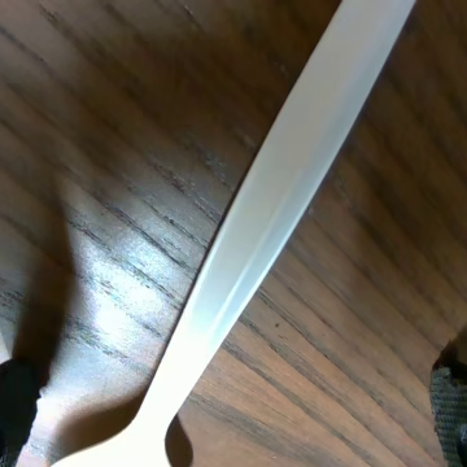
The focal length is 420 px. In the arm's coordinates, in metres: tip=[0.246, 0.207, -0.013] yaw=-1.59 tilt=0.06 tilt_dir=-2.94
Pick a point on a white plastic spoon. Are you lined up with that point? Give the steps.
White plastic spoon: at (324, 101)
Going straight down, the gripper lands at: (225, 379)
Gap right in the picture: about 0.015 m
Gap up in the picture: about 0.062 m
Picture right, in the arm's axes = (cos(yaw), sin(yaw)) = (cos(-1.59), sin(-1.59)) = (-0.019, -1.000)
Picture up, in the arm's axes = (-sin(yaw), cos(yaw)) = (1.000, -0.019)
Move = gap right * picture right + gap up * picture up = 0.015 * (-0.019, -1.000) + 0.062 * (1.000, -0.019) = (0.062, -0.016) m
Target = tip + move = (0.246, 0.207) + (0.062, -0.016) = (0.308, 0.191) m
Length of the move = sqrt(0.062^2 + (-0.016)^2) = 0.064 m
Lined up (within 0.02 m)? 0.064 >= 0.02, so no
